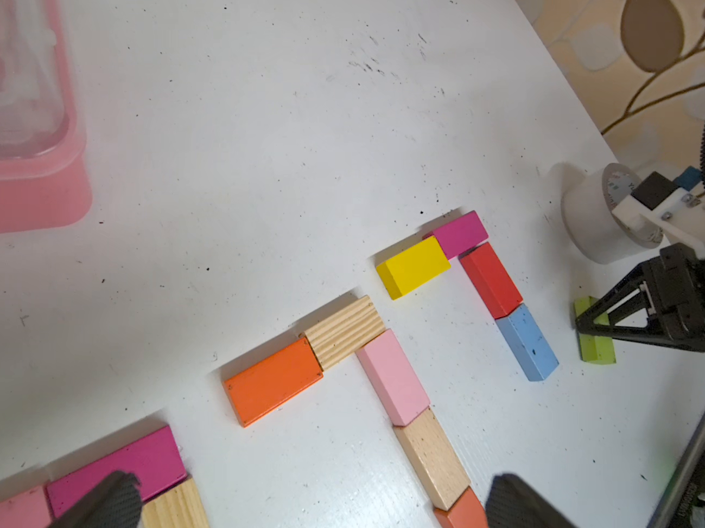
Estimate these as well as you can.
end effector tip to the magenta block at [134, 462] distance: 14.2cm
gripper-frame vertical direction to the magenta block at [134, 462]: down
